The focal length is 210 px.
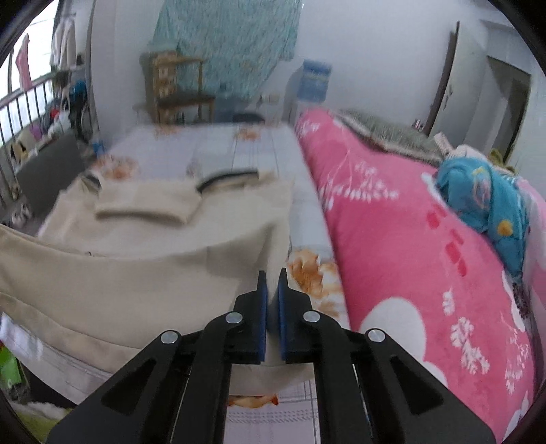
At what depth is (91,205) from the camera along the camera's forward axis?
0.907ft

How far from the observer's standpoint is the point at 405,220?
329mm

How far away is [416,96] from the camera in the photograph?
153.6 centimetres

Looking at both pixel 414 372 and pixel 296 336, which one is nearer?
pixel 414 372

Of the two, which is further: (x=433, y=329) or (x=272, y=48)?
(x=272, y=48)

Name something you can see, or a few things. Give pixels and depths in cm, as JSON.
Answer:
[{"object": "bed", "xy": [259, 150], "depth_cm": 50.3}]

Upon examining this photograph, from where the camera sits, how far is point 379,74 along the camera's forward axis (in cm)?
145.3

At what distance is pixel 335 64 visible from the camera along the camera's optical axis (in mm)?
1443

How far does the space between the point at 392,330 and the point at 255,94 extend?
2043mm

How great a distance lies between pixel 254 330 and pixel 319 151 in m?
0.50

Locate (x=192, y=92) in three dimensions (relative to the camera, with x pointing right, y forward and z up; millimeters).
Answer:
(-639, 1378, 1091)

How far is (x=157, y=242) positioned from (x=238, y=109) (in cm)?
189.8

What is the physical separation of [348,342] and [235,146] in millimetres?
540

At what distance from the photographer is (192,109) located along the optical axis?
1.66 m

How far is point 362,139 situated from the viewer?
57.0 centimetres

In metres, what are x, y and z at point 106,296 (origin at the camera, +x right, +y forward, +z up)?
(-0.152, 0.142, -0.066)

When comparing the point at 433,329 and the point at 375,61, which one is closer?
the point at 433,329

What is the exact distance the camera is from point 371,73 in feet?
4.79
